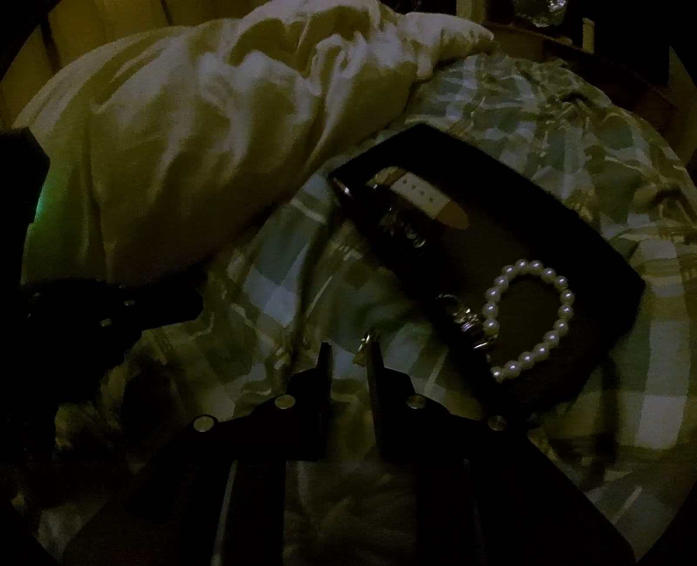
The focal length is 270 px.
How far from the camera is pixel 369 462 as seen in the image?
0.114m

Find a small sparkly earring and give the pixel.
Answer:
(364, 348)

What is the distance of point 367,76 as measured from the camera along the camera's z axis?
0.747ft

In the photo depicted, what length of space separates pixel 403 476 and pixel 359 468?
0.076 ft

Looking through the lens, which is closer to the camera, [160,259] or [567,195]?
[567,195]

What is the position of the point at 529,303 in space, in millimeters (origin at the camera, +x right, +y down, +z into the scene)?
(105, 13, 129)

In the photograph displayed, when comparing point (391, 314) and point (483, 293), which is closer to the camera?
point (483, 293)

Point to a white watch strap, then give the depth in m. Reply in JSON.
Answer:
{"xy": [429, 198], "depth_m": 0.130}

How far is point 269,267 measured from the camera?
0.620 feet

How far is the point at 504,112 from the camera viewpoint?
0.242 metres

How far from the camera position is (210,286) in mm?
210

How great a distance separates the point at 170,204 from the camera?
16.1 cm

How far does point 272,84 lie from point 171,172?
11.8 centimetres

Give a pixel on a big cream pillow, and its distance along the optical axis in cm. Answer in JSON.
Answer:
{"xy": [209, 144], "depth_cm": 16.5}

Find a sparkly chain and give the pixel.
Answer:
(417,240)

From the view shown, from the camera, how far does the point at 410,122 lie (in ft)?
0.881

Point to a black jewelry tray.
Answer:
(601,244)

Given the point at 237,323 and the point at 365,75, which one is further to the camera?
the point at 365,75

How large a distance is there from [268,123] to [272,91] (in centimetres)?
3.5

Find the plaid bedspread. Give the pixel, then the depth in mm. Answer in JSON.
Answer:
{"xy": [279, 301], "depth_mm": 175}

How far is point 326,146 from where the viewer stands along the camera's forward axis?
233mm

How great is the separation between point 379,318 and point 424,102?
31.0 centimetres

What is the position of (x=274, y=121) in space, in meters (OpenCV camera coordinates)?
(-0.063, -0.137, 0.195)
